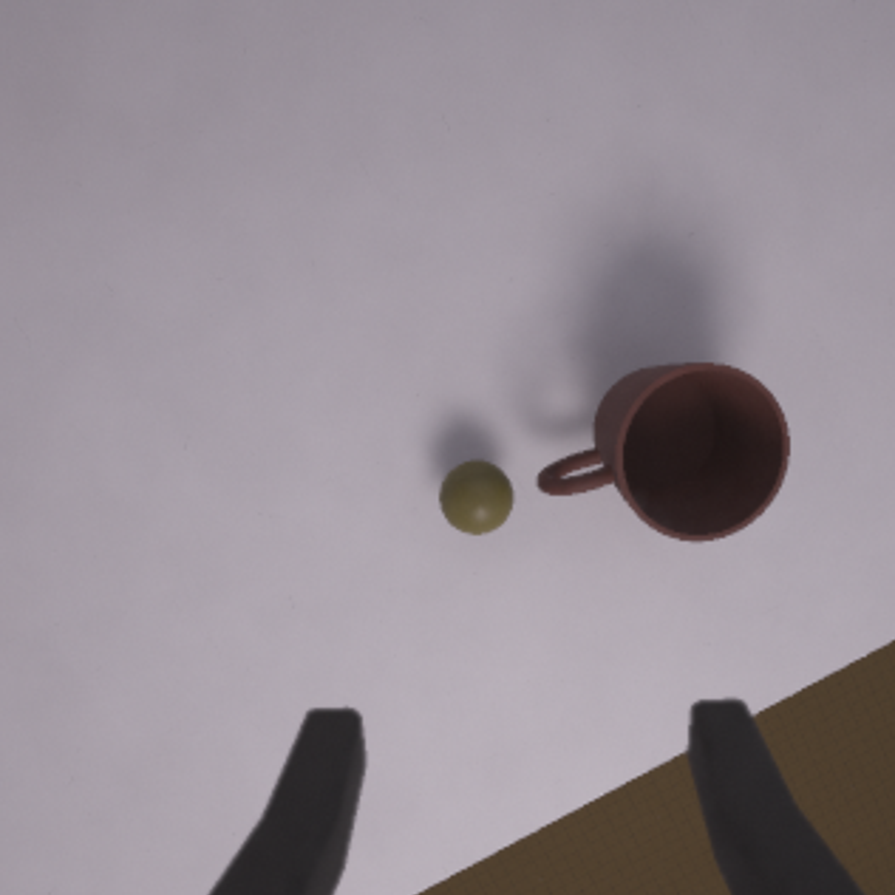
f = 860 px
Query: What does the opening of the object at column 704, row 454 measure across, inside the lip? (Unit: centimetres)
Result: 8.7
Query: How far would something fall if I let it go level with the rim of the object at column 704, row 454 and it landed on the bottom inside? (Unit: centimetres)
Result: 7.6
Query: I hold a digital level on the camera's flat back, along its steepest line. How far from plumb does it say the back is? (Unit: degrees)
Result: 79
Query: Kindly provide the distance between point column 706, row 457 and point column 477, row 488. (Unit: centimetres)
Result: 14.9
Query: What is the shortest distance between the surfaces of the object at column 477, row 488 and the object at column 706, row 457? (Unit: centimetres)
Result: 1.6
